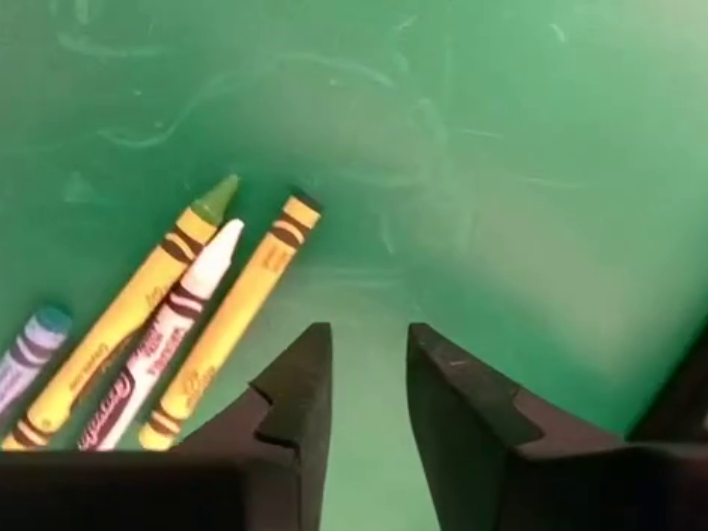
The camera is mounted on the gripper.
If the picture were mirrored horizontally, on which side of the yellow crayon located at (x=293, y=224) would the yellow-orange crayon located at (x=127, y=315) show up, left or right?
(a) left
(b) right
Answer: (b)
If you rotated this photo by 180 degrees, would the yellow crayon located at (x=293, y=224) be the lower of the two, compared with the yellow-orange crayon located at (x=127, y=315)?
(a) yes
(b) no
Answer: (a)
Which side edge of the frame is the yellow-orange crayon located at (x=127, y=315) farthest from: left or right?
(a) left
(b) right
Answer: (b)
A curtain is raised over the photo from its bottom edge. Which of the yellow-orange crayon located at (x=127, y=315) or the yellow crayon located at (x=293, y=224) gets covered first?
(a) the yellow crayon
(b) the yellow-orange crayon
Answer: (b)
